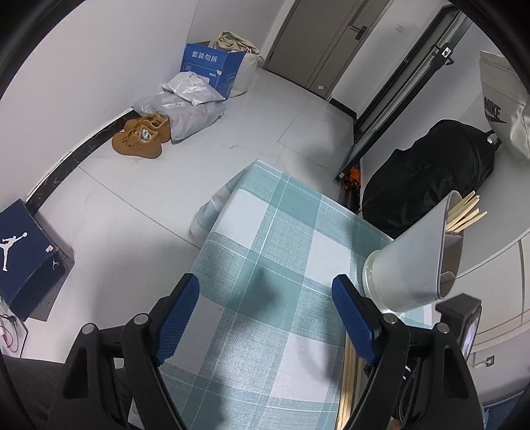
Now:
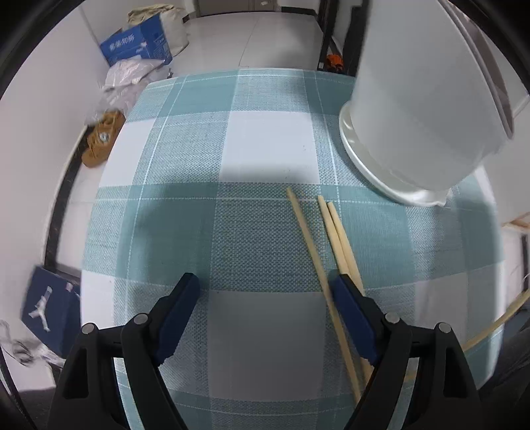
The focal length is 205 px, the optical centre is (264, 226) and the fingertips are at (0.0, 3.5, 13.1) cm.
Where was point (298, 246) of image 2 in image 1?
[331, 322]
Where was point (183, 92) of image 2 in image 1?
[286, 192]
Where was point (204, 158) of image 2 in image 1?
[298, 256]
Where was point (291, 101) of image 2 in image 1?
[344, 237]
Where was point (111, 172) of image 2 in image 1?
[232, 229]
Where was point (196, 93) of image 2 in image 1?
[294, 198]
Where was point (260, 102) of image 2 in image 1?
[329, 230]
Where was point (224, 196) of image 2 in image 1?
[306, 285]
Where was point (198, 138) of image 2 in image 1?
[296, 240]
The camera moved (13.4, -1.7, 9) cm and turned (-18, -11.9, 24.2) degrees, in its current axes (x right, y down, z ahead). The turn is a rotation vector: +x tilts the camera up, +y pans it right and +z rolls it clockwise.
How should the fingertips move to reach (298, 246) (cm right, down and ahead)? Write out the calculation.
In image 1: (331, 322)
Lens distortion: too large to triangulate
Depth ≈ 12.6 cm
Right of the camera = (x − centre x) × depth ÷ focal length = (298 − 264) × 12.6 ÷ 205 = 2.1 cm
Down from the camera = (y − centre y) × depth ÷ focal length = (246 − 226) × 12.6 ÷ 205 = 1.2 cm
Offset = (right, down, depth) − fingertips = (2.1, 1.2, 12.6) − (0.0, 3.5, 13.1) = (2.1, -2.3, -0.5) cm
Would closing now pinch that exact spot? no
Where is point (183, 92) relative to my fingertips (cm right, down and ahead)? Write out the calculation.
In image 1: (286, 192)
Lens distortion: too large to triangulate
Depth ≈ 16.9 cm
Right of the camera ≈ -8.6 cm
Down from the camera ≈ -14.1 cm
Offset = (right, down, depth) − fingertips = (-8.6, -14.1, 16.9) − (0.0, 3.5, 13.1) = (-8.6, -17.6, 3.8) cm
Would closing now pinch that exact spot? no
